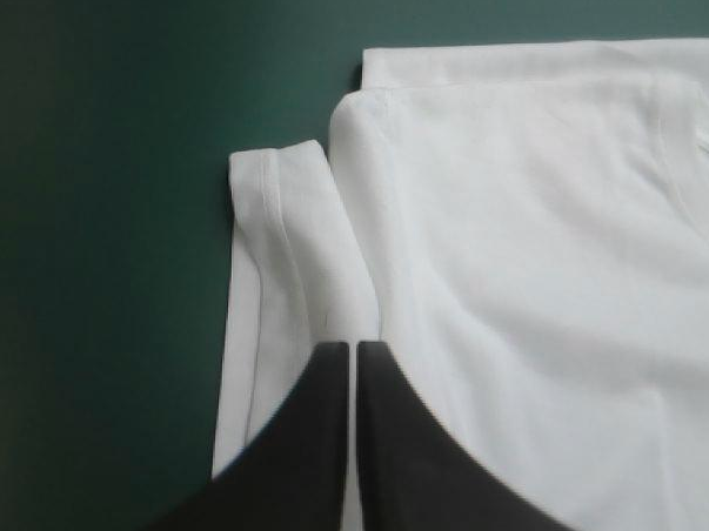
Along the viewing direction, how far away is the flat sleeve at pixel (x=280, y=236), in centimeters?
23.9 cm from the camera.
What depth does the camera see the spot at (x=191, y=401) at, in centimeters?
The spot at (x=191, y=401) sits about 22.0 cm away.
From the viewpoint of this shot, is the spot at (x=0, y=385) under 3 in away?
no
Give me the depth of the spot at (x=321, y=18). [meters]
0.274 m, roughly.
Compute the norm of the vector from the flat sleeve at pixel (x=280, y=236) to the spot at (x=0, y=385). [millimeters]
The distance is about 111 mm.
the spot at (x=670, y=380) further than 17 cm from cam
yes
